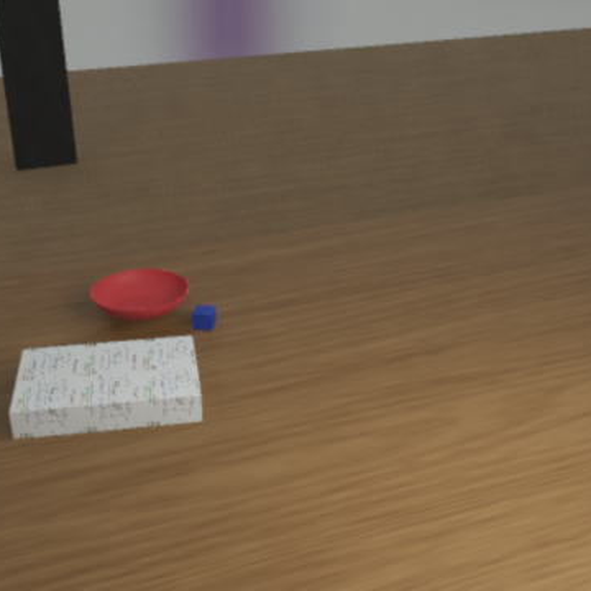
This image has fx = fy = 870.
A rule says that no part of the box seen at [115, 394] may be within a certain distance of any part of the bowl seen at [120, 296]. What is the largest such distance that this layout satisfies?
~5.9 centimeters
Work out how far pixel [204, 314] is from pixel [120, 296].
~11.4 centimeters
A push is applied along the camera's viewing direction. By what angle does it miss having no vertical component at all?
~26 degrees
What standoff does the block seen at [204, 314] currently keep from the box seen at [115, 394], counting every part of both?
~5.9 centimeters
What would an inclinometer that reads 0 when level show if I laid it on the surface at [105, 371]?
~0 degrees
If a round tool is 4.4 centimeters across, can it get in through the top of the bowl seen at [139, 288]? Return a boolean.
true
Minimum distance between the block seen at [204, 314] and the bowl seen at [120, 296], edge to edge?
~1.5 centimeters
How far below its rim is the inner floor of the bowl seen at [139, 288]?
~2.2 centimeters
